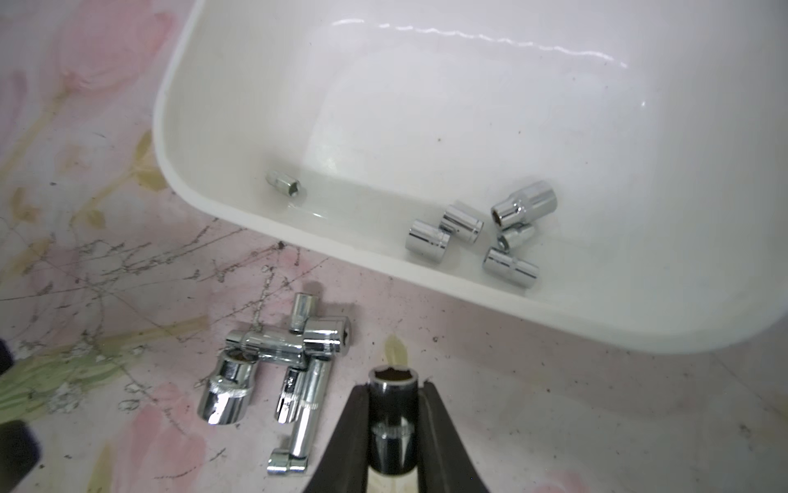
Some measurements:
Looking at the small chrome socket @ [428, 238], how wide is it?
0.9 inches

